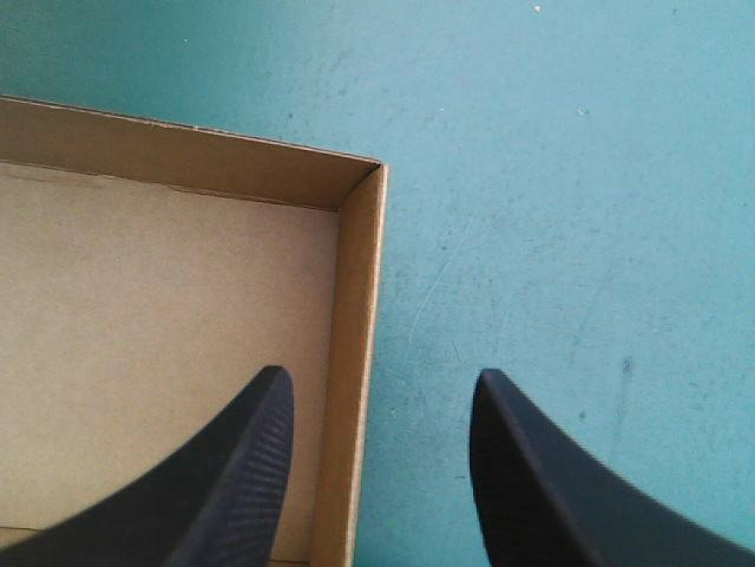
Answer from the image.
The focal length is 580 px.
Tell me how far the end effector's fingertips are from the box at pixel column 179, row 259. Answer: approximately 208mm
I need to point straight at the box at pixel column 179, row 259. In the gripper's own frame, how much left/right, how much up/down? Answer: left: 103mm, down: 35mm
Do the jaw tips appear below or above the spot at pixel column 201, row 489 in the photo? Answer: above
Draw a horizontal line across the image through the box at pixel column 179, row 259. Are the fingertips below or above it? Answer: below
